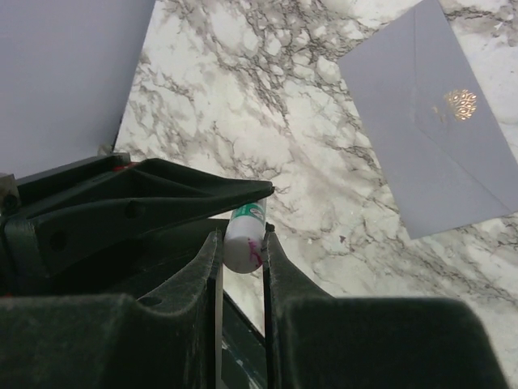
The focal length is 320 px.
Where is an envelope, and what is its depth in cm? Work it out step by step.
Location: (447, 160)
Opposite edges: (390, 24), (472, 223)
Size in the image = √((472 − 390)² + (223 − 24)²) = 215 px
Physical size ≈ 22.1 cm
Distance = focal length × physical size / size in the image = 320 × 22.1 / 215 = 32.9 cm
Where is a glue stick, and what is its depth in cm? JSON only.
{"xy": [247, 224], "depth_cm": 14.9}
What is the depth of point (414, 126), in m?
0.33
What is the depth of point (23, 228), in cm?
10.7
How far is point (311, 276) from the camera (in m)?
0.42
